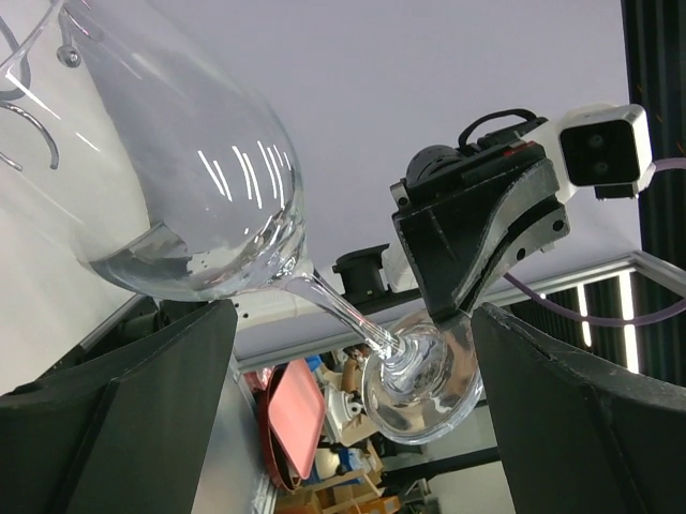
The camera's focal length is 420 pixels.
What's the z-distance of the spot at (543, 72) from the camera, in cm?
Its depth is about 74.0 cm.
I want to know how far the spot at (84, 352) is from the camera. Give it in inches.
Approximately 21.1 in.
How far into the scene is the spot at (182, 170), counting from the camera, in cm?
It's roughly 10.4 cm from the lens.
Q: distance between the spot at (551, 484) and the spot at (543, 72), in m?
It's about 0.814 m.
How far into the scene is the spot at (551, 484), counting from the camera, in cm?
Depth: 8.9 cm.
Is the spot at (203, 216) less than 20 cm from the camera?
yes
